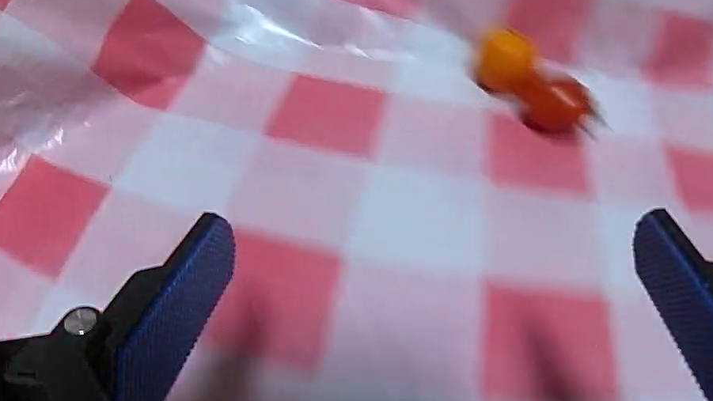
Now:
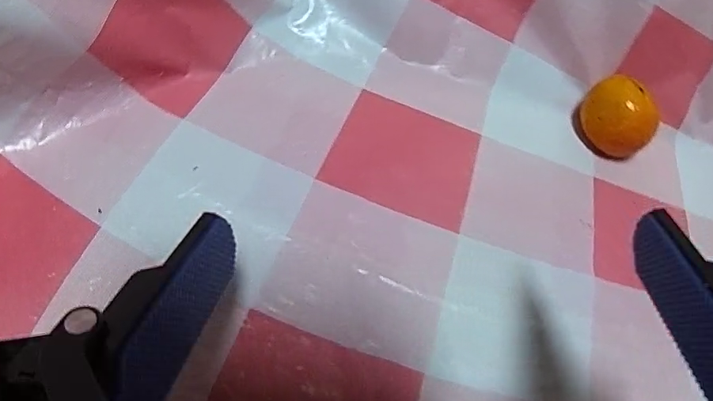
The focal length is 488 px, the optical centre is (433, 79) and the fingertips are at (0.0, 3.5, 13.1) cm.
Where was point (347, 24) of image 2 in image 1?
[277, 28]
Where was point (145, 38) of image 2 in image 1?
[130, 58]
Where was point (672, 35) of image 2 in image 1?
out of view
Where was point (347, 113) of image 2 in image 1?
[287, 92]
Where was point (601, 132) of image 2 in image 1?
[494, 77]
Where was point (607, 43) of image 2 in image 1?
[487, 5]
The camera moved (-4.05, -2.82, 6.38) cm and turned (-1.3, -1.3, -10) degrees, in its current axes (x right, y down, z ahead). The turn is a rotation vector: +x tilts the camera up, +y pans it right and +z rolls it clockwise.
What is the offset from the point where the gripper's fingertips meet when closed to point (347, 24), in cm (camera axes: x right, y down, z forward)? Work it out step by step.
Match in image 1: (277, 28)
Lens distortion: too large to triangulate
Depth by eye ≈ 22.6 cm
Right of the camera = (x - centre x) × depth / focal length = (347 - 433) × 22.6 / 488 = -4.0 cm
Down from the camera = (y - centre y) × depth / focal length = (24 - 79) × 22.6 / 488 = -2.5 cm
Offset = (right, down, depth) - fingertips = (-4.0, -2.5, 22.6) - (0.0, 3.5, 13.1) = (-4.0, -6.0, 9.5) cm
Between the fingers? no
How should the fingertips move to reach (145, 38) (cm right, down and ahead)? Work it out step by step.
Match in image 1: (130, 58)
Lens distortion: too large to triangulate
Depth by eye ≈ 16.5 cm
Right of the camera ≈ -11.2 cm
Down from the camera ≈ -1.6 cm
Offset = (right, down, depth) - fingertips = (-11.2, -1.6, 16.5) - (0.0, 3.5, 13.1) = (-11.2, -5.1, 3.4) cm
Between the fingers? no
